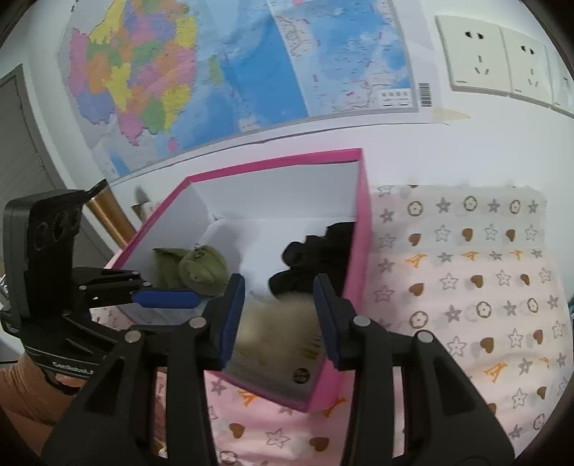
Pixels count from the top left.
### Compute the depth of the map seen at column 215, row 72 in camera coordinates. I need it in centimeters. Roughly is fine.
About 24 centimeters.

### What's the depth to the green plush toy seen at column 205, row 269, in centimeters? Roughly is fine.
Roughly 24 centimeters.

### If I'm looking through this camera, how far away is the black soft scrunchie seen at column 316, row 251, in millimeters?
Depth: 212 millimeters.

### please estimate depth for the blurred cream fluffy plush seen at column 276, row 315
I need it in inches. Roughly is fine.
About 9 inches from the camera.

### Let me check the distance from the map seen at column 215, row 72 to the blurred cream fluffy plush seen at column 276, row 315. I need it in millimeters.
I'd say 316 millimeters.

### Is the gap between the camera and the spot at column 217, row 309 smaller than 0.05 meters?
No.

